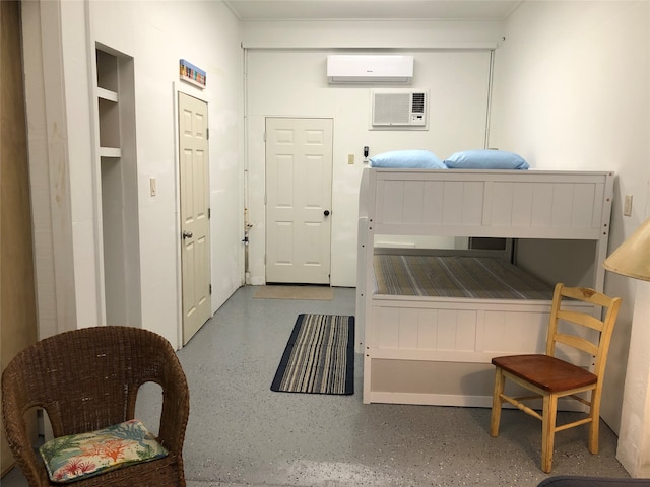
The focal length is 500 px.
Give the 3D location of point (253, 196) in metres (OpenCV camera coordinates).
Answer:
(-0.84, -0.55, 5.82)

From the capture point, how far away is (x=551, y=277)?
3541 mm

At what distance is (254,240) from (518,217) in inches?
145

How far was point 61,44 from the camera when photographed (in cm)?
221

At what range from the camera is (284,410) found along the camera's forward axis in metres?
2.97

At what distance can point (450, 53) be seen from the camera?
17.9 feet

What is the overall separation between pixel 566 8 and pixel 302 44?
280 centimetres

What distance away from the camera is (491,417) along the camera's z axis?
9.13 feet

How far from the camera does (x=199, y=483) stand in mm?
2268

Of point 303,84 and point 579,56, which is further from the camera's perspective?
point 303,84

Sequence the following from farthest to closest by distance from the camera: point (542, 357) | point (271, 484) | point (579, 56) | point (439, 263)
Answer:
point (439, 263) > point (579, 56) > point (542, 357) > point (271, 484)

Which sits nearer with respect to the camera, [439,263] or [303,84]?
[439,263]

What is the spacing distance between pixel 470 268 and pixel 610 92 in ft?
5.27

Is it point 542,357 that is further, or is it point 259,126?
point 259,126

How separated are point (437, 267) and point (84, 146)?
2700 mm

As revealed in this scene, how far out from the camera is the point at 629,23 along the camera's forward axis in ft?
8.92

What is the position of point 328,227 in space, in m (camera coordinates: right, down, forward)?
(0.04, -0.19, 5.86)

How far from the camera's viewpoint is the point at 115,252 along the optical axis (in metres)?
3.17

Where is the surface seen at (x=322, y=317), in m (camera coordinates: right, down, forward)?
(-0.02, 0.71, 4.81)

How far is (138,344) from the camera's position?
2.05 metres

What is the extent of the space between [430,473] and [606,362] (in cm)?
126

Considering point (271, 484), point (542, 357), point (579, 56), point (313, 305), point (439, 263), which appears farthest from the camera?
point (313, 305)

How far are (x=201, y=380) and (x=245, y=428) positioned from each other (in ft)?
2.35
